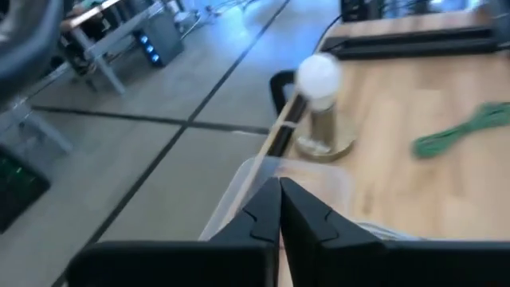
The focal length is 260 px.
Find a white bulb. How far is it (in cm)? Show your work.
Pixel: (319, 72)
Edge pixels: (306, 59), (334, 100)
Span in the image = √((334 - 306)² + (100 - 59)²) = 50 px
Real span ≈ 6.9 cm
Depth = focal length · real span / span in the image = 260 · 6.9 / 50 = 35.9 cm
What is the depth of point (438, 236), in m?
0.285
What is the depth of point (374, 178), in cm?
35.8
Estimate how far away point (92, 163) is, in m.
2.246
